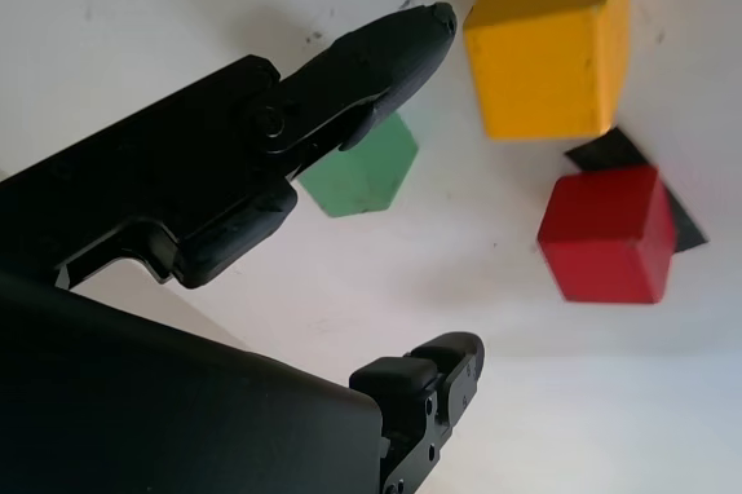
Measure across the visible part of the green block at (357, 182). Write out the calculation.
Physical size ~ 6.4 cm
Endpoints: (320, 206), (416, 145)
Apparent size = sqrt((416 - 320)**2 + (206 - 145)**2) = 114 px
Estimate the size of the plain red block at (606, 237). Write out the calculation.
Physical size ~ 6.4 cm
Endpoints: (606, 171), (606, 301)
Apparent size = 301 - 171 = 130 px
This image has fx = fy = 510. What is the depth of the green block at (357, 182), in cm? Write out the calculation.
Distance from the camera = focal length * physical size / apparent size = 510 * 6.4 / 114 = 28.6 cm
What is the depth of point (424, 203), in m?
0.325
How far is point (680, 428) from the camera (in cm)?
40.7
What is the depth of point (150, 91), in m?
0.348
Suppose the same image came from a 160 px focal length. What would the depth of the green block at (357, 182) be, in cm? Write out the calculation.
Distance from the camera = focal length * physical size / apparent size = 160 * 6.4 / 114 = 9.0 cm
